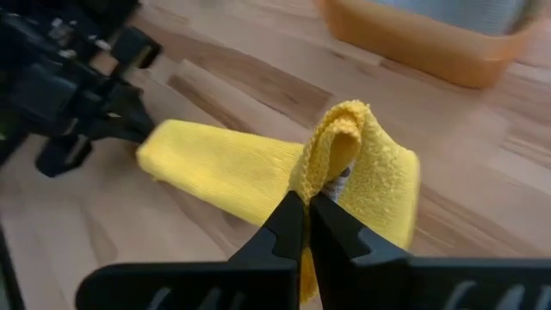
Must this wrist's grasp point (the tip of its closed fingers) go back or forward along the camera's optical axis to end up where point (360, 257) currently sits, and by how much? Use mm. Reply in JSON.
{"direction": "back", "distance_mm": 50}

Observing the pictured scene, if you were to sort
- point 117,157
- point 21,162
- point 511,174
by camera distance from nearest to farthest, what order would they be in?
point 511,174 < point 117,157 < point 21,162

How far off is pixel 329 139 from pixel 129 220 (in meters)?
0.295

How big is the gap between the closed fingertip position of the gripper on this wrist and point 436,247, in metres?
0.139

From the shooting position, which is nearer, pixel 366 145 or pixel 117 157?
pixel 366 145

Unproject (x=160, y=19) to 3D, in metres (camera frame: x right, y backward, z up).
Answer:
(-0.194, -0.452, 0.224)

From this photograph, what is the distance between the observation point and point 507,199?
18.8 centimetres

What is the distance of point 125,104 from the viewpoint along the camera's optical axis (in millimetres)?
306

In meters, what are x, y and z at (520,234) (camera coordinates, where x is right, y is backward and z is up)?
(0.157, -0.179, -0.051)

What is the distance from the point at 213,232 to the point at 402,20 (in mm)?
240

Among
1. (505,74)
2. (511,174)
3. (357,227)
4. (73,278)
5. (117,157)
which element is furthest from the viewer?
(117,157)

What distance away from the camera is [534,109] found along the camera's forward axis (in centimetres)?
20.1

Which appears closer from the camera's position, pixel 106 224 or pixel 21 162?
pixel 106 224

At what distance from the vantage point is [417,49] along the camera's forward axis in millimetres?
221

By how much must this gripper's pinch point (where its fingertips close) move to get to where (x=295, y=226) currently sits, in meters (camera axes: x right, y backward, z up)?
(-0.006, 0.035, 0.000)

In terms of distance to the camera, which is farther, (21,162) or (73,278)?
(21,162)

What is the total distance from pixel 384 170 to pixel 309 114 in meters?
0.160

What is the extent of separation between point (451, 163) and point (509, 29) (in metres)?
0.093

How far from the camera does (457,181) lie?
0.668 ft

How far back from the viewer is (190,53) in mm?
386

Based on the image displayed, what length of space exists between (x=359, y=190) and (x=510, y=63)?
7.69 inches

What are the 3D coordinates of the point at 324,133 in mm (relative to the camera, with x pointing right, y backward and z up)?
(17, -104, 8)

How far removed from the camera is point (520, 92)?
8.22 inches

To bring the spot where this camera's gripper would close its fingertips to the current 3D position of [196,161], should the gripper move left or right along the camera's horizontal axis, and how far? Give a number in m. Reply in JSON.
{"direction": "left", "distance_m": 0.088}

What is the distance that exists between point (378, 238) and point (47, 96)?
323mm

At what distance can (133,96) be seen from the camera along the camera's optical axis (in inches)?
12.34

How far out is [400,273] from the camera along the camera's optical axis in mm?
39
